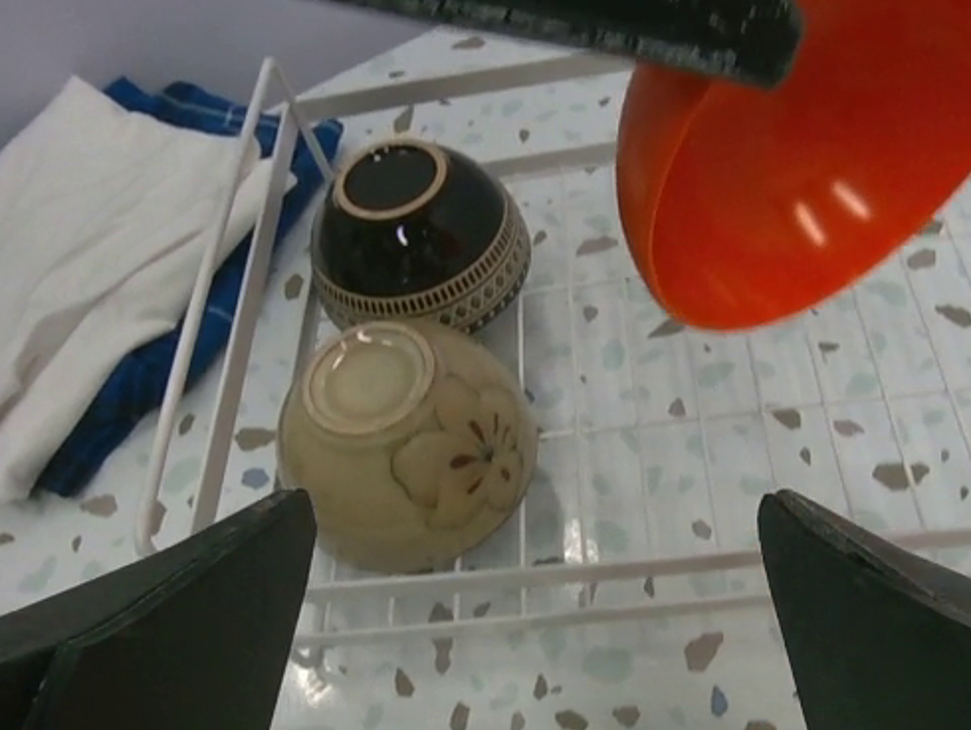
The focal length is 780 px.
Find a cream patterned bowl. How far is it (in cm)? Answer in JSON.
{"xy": [407, 433], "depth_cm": 28.6}
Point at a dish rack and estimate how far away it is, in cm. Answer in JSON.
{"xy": [662, 453], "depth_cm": 38.0}
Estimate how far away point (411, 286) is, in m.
0.352
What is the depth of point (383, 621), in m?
0.356
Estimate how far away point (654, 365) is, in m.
0.408
